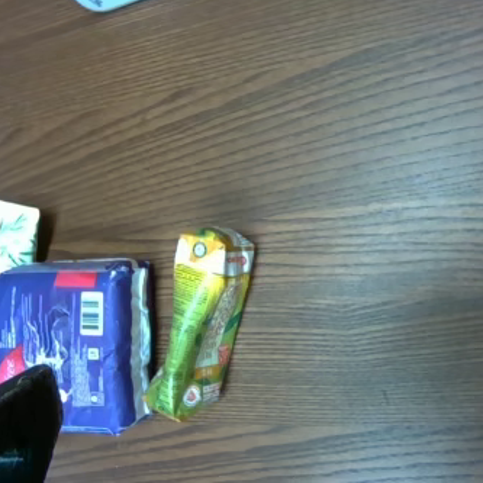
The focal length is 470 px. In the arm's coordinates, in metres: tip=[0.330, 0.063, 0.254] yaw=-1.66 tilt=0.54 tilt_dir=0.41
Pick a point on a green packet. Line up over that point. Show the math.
Green packet: at (212, 250)
Where the gripper would land: (387, 282)
Offset right in the picture ≈ -0.116 m
Offset up in the picture ≈ 0.024 m
Picture right, in the arm's axes = (cos(yaw), sin(yaw)) = (cos(-1.66), sin(-1.66)) = (-0.089, -0.996)
Picture up, in the arm's axes = (-sin(yaw), cos(yaw)) = (0.996, -0.089)
Move = offset right × picture right + offset up × picture up = -0.116 × (-0.089, -0.996) + 0.024 × (0.996, -0.089) = (0.034, 0.113) m
Goal = tip + move = (0.330, 0.063) + (0.034, 0.113) = (0.364, 0.176) m
Length of the move = √(0.034² + 0.113²) = 0.118 m
Lined up before the move (within 0.02 m)? 0.118 ≥ 0.02, so no
